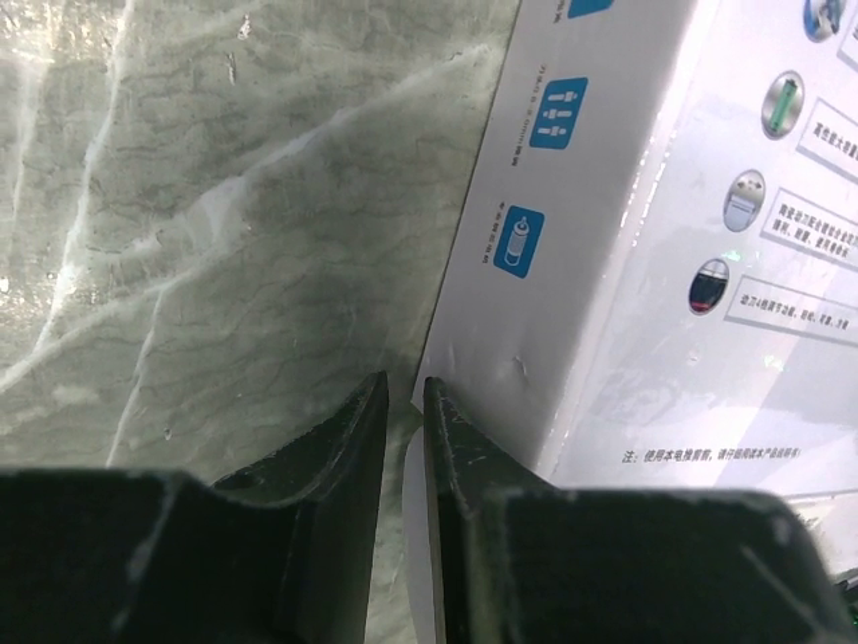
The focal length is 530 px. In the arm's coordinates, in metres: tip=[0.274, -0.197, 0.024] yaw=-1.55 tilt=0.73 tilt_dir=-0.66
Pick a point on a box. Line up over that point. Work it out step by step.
Box: at (645, 328)
Where the gripper would land: (387, 370)
Offset right in the picture ≈ 0.038 m
Offset up in the picture ≈ 0.026 m
Picture right, in the arm's axes = (cos(yaw), sin(yaw)) = (cos(-1.55), sin(-1.55)) = (0.021, -1.000)
Picture up, in the arm's axes = (-sin(yaw), cos(yaw)) = (1.000, 0.021)
Move = offset right × picture right + offset up × picture up = 0.038 × (0.021, -1.000) + 0.026 × (1.000, 0.021) = (0.027, -0.037) m
Goal = tip + move = (0.274, -0.197) + (0.027, -0.037) = (0.301, -0.234) m
Length of the move = √(0.027² + (-0.037)²) = 0.046 m
Lined up before moving (within 0.02 m)? 0.046 ≥ 0.02, so no
